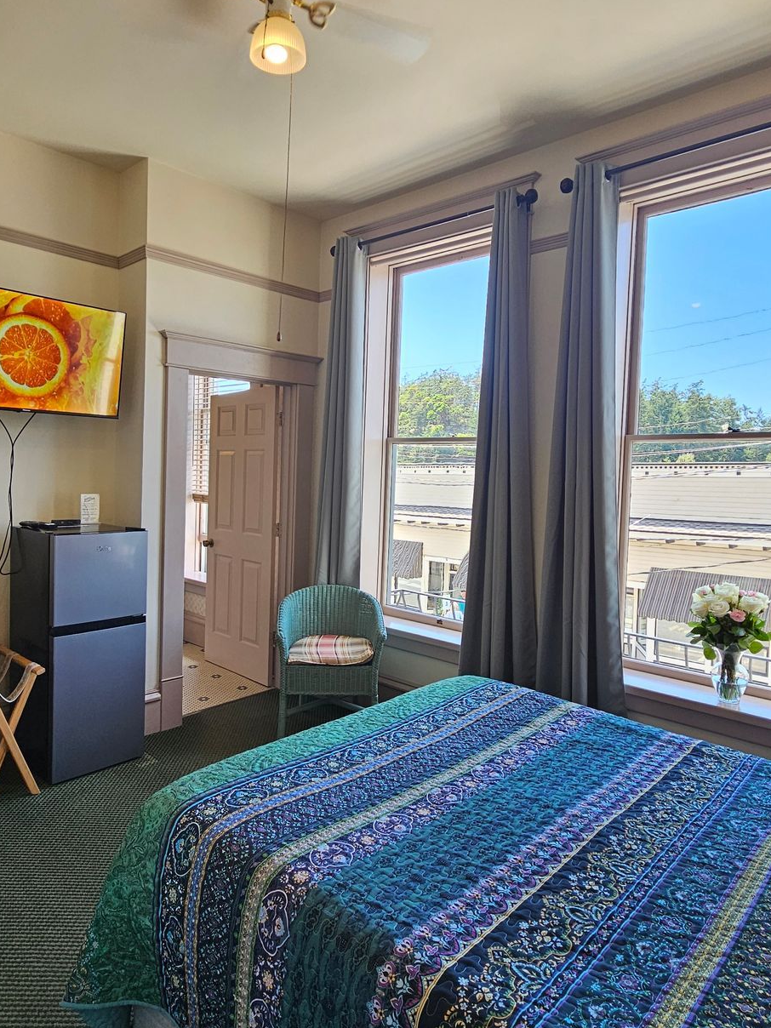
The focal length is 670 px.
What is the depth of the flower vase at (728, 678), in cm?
274.0
